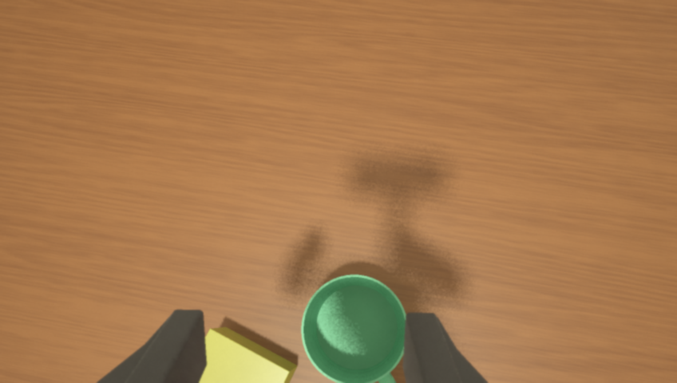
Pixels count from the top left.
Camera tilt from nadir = 15 deg
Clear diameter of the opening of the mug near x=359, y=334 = 0.077 meters
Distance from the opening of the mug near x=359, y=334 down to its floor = 0.069 meters
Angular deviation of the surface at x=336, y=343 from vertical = 90 deg
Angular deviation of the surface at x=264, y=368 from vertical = 90 deg
